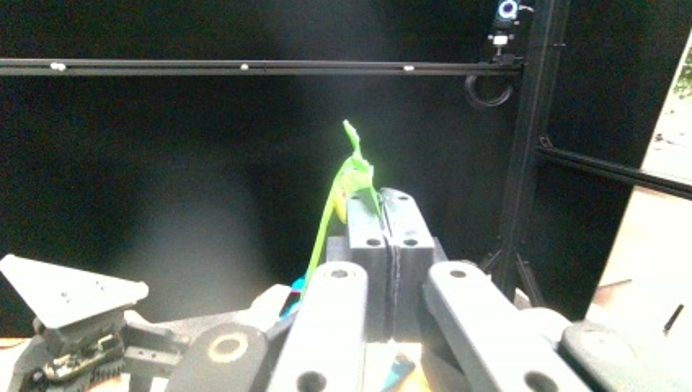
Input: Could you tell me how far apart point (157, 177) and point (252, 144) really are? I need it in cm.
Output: 31.3 cm
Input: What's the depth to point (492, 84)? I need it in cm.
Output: 139.7 cm
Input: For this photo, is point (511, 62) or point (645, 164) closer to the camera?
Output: point (645, 164)
